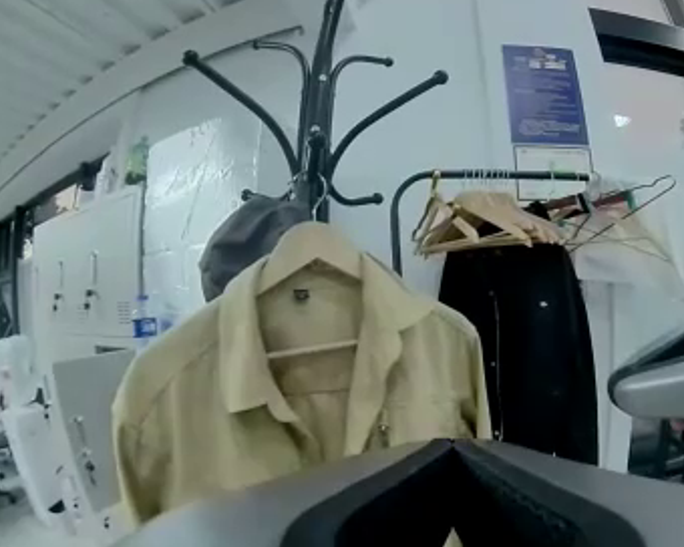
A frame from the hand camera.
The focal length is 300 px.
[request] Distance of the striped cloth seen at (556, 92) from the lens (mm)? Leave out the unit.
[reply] not visible
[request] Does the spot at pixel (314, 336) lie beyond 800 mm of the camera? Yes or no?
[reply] no
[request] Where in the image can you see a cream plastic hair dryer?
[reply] not found
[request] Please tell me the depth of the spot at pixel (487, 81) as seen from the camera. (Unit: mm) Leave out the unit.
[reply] 959
